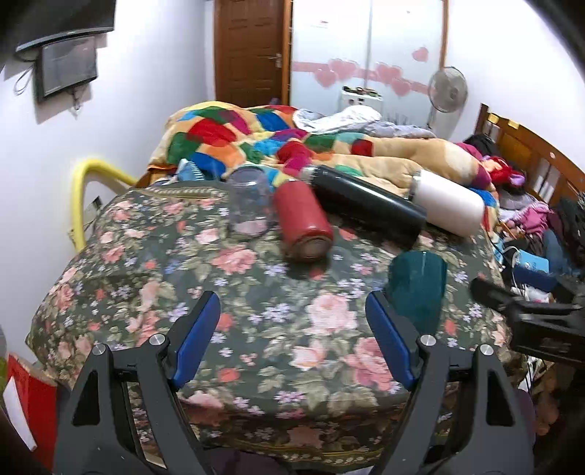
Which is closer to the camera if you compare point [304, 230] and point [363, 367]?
point [363, 367]
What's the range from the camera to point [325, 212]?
35.3 cm
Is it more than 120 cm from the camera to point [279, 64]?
yes
